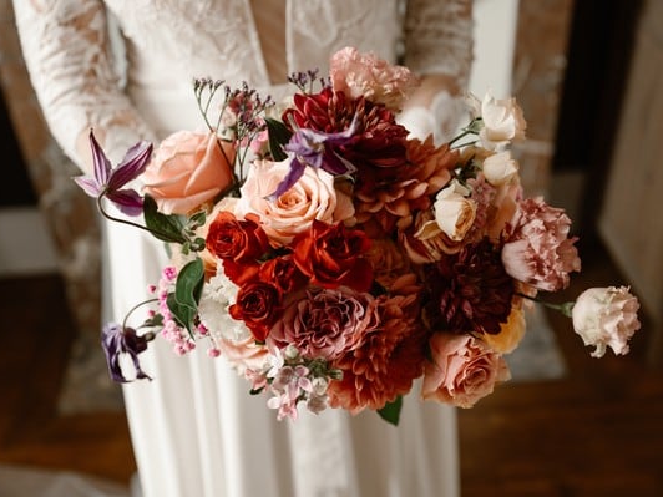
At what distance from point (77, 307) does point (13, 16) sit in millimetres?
804

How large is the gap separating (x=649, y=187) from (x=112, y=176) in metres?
1.64

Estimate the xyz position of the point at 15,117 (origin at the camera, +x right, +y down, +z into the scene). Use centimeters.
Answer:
(-75, -31, 173)

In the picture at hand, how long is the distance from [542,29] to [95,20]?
117 cm

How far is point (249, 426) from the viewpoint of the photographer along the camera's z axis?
1.02 metres

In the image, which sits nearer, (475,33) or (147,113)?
(147,113)

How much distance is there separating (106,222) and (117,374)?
477 mm

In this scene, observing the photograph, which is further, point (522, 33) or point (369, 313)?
point (522, 33)

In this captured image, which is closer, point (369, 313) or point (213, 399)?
point (369, 313)

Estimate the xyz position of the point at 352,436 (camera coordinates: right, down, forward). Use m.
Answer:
(0.03, 0.29, 1.09)

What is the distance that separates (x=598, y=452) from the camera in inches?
68.1

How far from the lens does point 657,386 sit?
1.88 metres

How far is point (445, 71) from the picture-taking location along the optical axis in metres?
1.02

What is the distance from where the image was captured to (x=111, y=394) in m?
1.93

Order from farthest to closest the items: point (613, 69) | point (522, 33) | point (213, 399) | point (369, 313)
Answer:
point (613, 69)
point (522, 33)
point (213, 399)
point (369, 313)

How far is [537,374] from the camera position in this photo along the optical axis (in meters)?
1.93

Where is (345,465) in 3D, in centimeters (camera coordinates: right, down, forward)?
(2, 33, 110)

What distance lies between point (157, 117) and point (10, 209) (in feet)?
4.70

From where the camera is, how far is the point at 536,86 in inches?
71.4

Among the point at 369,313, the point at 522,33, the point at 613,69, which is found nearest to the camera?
the point at 369,313

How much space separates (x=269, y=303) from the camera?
58 centimetres

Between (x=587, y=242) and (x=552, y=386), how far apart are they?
2.09 feet

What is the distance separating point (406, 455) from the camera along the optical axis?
1185 millimetres
